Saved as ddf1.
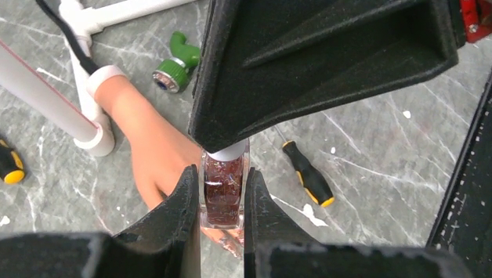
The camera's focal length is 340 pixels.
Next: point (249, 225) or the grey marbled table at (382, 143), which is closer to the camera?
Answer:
point (249, 225)
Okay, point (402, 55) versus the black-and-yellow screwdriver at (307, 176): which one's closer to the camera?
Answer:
point (402, 55)
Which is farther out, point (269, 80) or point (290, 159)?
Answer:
point (290, 159)
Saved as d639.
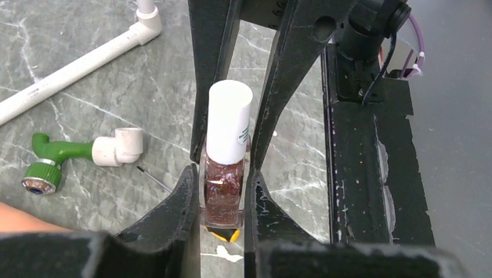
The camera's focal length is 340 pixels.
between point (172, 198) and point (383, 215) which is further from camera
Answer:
point (383, 215)
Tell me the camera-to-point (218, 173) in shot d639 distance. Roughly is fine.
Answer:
about 13 centimetres
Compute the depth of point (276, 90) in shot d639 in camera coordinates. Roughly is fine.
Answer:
about 14 centimetres
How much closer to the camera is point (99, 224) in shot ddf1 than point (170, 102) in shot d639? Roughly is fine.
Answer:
11 centimetres
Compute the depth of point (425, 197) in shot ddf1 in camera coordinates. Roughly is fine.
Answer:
about 39 centimetres
